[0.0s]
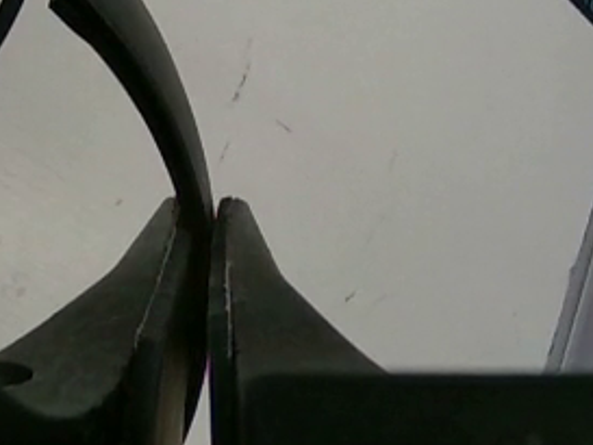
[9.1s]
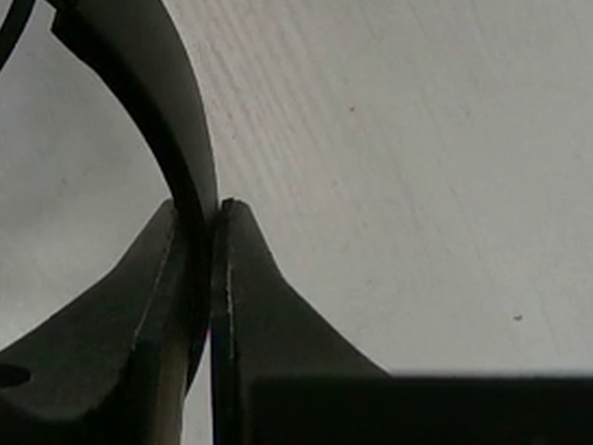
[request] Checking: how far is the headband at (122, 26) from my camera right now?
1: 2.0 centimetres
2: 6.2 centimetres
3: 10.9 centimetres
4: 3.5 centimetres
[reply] 3
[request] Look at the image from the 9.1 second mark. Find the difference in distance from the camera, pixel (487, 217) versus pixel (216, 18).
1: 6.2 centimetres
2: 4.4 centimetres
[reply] 2
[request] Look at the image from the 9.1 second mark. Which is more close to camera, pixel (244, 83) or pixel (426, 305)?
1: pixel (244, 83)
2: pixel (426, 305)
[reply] 1
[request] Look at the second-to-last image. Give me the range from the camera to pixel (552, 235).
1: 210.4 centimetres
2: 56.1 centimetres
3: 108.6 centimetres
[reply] 2
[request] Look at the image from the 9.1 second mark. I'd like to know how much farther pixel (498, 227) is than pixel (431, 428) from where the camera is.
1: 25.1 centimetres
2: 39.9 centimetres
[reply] 1
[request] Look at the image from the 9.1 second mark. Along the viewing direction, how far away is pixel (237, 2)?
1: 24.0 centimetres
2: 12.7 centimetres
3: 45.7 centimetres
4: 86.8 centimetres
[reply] 1
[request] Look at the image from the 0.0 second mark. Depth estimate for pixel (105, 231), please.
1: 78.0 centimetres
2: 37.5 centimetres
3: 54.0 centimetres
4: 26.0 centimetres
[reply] 2
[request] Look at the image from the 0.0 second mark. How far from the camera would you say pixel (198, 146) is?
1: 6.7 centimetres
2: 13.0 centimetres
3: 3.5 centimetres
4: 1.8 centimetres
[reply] 2
